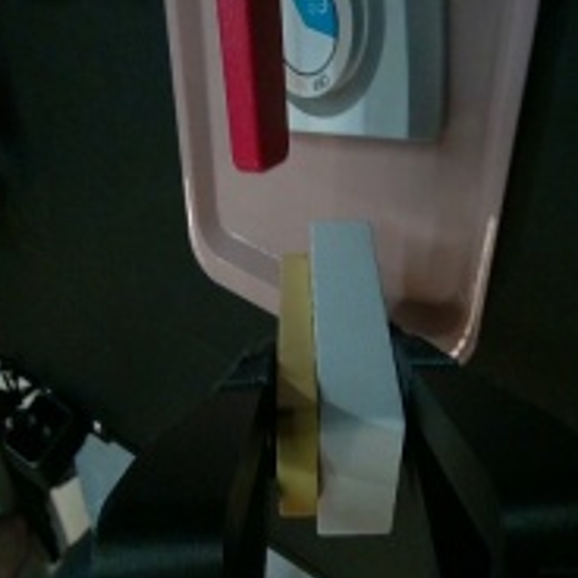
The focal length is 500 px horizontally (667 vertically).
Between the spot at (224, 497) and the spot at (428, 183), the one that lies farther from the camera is the spot at (428, 183).
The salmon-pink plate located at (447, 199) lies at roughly 8.2 inches from the camera.
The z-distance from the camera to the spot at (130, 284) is 13.5 inches.
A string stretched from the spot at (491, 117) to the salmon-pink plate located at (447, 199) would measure 1.3 inches.
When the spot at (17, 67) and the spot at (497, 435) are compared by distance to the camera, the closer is the spot at (497, 435).
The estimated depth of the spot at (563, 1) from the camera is 6.6 inches.
